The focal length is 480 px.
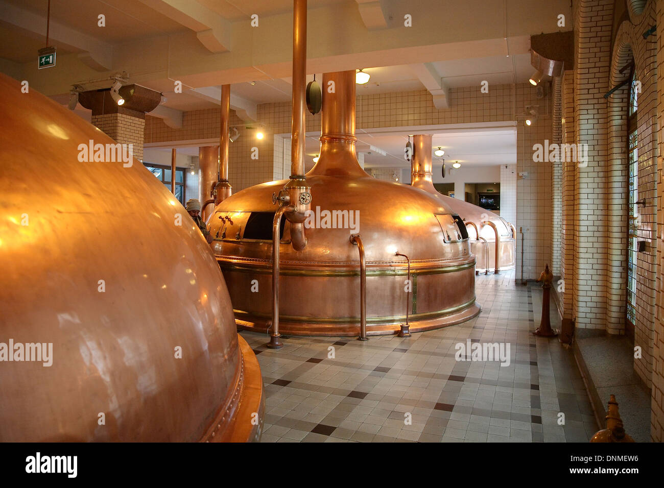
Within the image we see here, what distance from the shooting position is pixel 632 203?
4551mm

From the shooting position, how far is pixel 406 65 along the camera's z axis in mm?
9375

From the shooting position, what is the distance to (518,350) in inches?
209

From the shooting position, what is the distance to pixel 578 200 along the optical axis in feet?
16.8

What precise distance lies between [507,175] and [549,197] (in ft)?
42.3

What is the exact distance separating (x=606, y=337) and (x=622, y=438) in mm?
3645

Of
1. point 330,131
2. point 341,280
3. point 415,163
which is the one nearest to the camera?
point 341,280

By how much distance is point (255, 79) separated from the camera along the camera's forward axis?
8555mm

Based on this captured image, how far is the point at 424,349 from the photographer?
17.6 feet

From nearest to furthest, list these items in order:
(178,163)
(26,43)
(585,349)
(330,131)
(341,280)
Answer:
1. (585,349)
2. (341,280)
3. (330,131)
4. (26,43)
5. (178,163)

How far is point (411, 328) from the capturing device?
20.2 ft

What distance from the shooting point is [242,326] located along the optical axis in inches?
247

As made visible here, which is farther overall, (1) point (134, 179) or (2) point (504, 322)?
(2) point (504, 322)

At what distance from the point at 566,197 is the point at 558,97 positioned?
3.71 meters

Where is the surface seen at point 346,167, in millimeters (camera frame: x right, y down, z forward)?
(218, -1142, 7117)

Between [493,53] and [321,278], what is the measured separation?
4202 mm

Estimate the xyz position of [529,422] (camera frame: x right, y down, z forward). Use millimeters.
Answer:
(1432, 1291, 3441)

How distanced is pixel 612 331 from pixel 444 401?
235 centimetres

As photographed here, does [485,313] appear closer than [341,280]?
No

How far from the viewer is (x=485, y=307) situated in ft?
25.8

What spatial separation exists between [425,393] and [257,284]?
291 centimetres

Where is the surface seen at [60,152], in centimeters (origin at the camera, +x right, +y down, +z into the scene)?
(-80, -27, 140)

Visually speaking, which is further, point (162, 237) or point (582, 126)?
point (582, 126)
